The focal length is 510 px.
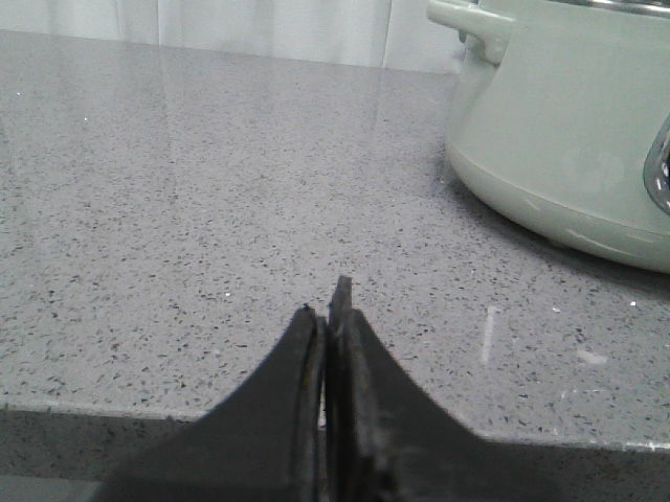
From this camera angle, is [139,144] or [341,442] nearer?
[341,442]

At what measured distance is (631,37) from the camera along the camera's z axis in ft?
0.766

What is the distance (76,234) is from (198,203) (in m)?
0.071

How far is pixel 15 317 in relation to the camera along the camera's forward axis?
0.708 ft

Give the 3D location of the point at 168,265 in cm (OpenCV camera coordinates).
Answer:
(-8.4, 1.9, 25.8)

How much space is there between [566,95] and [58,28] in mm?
727

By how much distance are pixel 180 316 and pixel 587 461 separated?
0.169 metres

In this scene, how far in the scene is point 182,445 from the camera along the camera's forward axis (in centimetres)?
6.3

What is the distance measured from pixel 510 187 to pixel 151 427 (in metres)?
0.221

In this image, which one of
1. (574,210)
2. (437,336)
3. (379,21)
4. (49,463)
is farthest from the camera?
(379,21)

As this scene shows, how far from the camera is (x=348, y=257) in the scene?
0.279 m

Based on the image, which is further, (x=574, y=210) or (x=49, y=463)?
(x=574, y=210)

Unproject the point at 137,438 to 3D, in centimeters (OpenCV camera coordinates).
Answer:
(-6.9, 7.3, 18.0)

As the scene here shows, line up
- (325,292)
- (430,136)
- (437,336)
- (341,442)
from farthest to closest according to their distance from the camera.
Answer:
(430,136) → (325,292) → (437,336) → (341,442)

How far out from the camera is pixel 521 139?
11.21 inches

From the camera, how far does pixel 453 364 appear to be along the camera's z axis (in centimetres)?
21.4

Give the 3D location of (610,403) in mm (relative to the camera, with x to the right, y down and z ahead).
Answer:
(108, 69, 203)

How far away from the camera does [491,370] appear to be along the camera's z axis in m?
0.213

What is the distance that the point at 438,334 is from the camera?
0.230 metres

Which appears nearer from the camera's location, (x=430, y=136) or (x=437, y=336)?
(x=437, y=336)

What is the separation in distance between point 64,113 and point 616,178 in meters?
0.425

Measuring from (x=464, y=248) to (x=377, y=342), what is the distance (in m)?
0.207

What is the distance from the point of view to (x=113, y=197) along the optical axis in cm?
31.7
